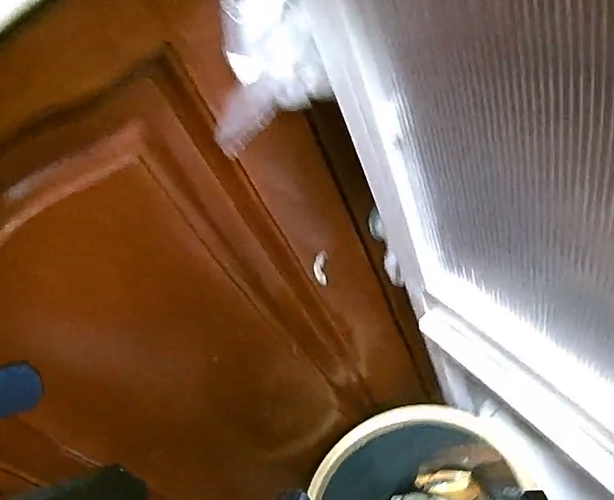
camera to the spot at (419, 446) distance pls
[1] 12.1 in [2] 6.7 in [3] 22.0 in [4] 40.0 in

[3]

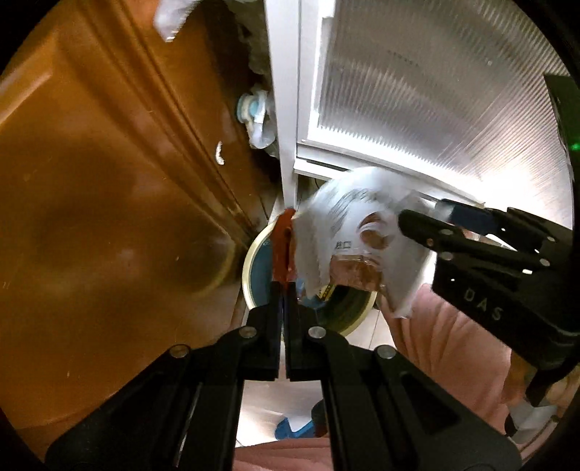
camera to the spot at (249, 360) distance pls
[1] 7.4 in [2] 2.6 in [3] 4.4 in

[2]

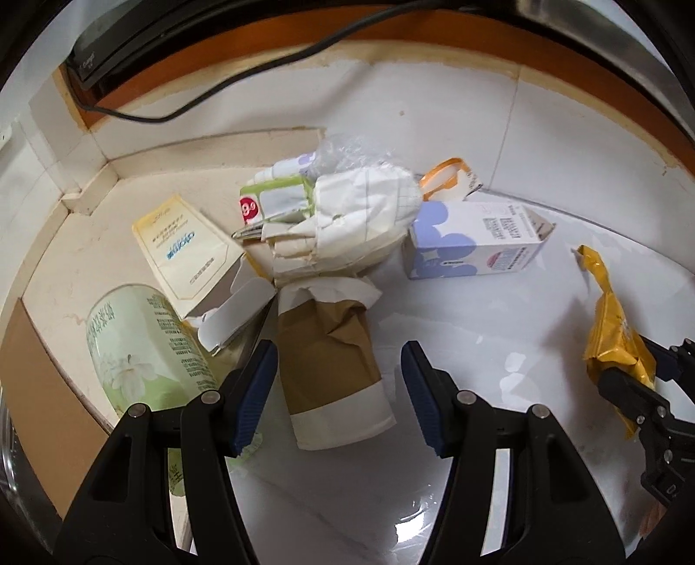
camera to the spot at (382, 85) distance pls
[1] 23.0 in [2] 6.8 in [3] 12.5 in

[2]

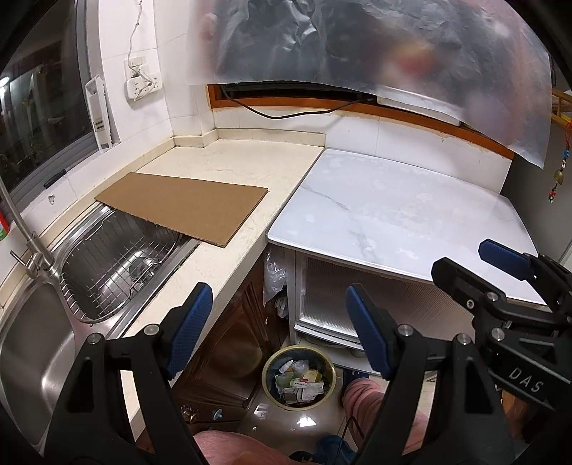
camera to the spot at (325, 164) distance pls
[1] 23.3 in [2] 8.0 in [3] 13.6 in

[1]

